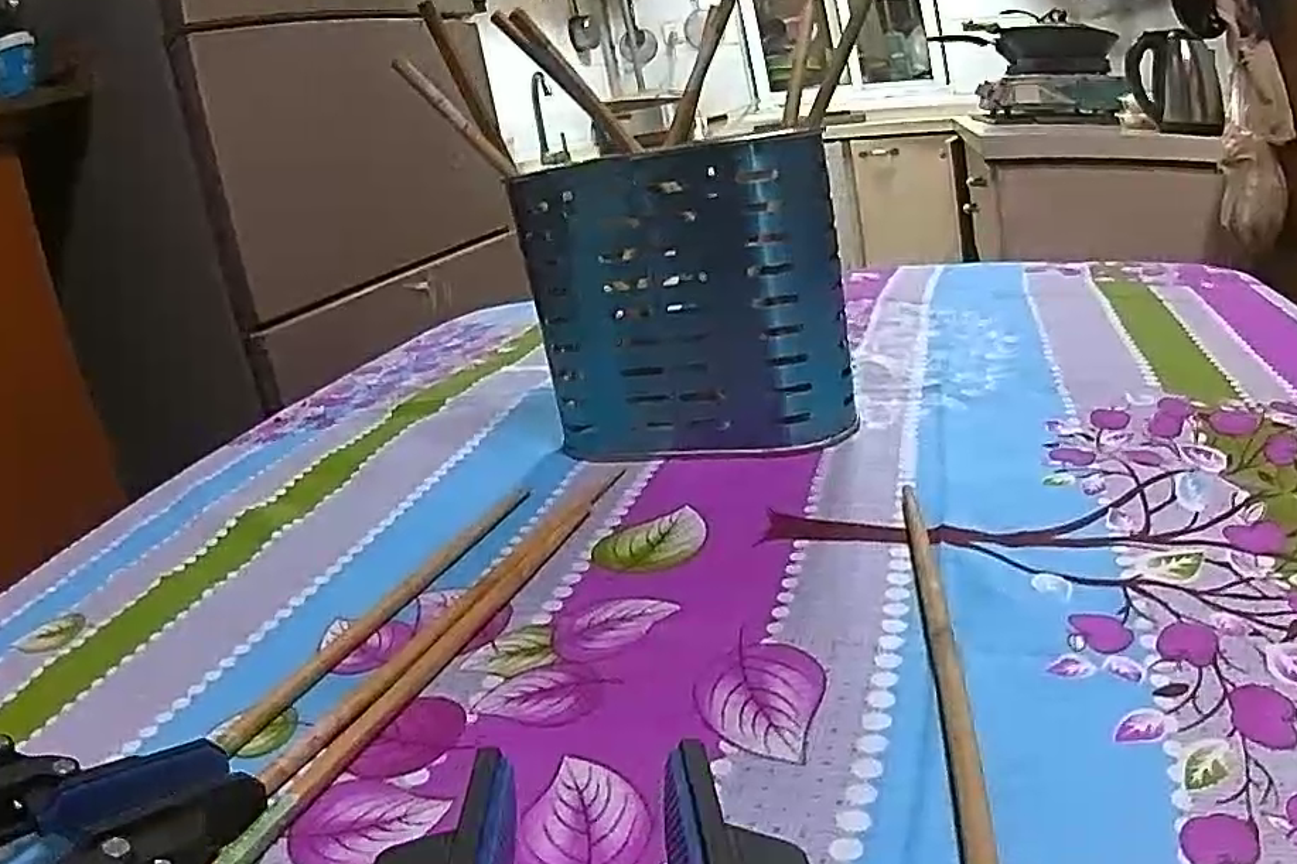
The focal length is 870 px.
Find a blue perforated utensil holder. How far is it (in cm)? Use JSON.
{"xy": [689, 300], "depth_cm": 36.8}
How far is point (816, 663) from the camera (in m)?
0.242
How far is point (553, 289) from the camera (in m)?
0.395
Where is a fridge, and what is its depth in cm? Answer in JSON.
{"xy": [251, 45], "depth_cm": 80.6}
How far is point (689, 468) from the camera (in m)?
0.387
